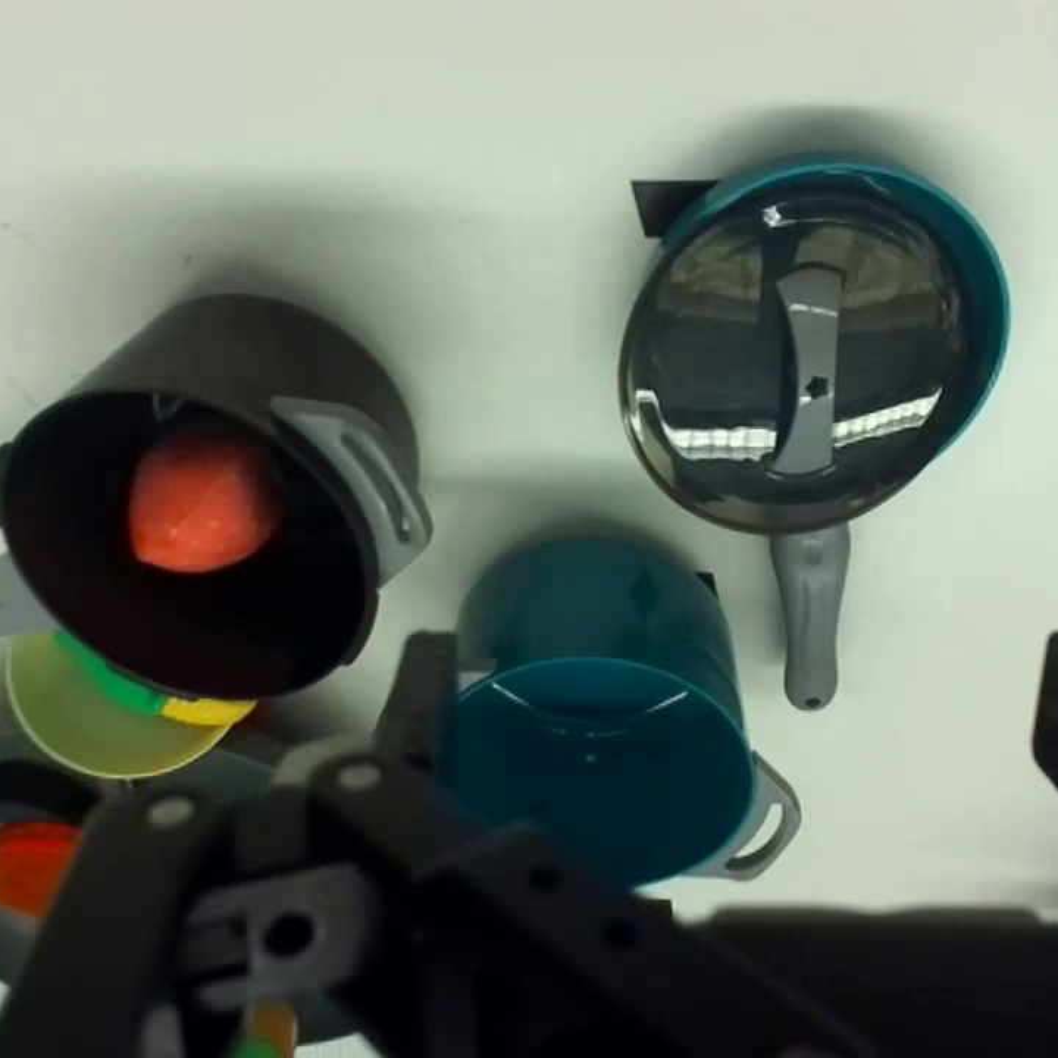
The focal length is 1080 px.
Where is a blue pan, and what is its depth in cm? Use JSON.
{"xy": [989, 300], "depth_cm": 31.9}
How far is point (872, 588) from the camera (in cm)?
41.6
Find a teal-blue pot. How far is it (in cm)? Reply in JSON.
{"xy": [603, 617], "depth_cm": 36.8}
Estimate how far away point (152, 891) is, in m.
0.097
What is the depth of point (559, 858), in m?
0.095
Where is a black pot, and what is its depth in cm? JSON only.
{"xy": [250, 346], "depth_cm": 31.7}
